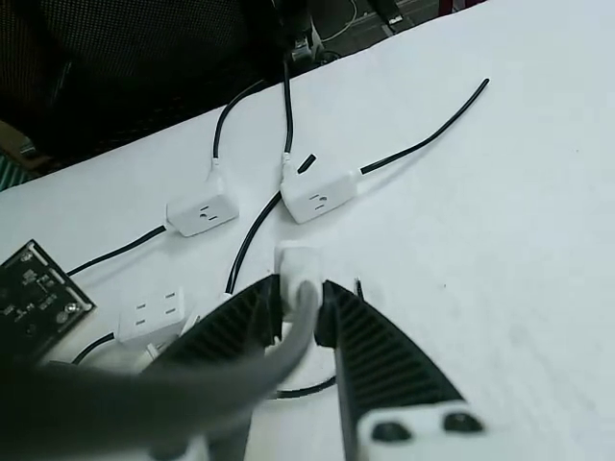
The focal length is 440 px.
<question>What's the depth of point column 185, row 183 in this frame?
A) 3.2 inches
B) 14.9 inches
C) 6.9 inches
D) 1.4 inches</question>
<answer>B)</answer>
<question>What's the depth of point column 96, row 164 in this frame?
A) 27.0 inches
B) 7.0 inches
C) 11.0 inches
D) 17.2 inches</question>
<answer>D)</answer>
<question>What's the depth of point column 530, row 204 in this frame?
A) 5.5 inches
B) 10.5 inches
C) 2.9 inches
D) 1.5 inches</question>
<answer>B)</answer>
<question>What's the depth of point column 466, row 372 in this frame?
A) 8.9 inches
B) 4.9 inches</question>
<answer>A)</answer>
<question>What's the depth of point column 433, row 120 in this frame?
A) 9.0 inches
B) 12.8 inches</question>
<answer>B)</answer>
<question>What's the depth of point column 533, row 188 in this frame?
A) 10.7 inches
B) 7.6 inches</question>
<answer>A)</answer>
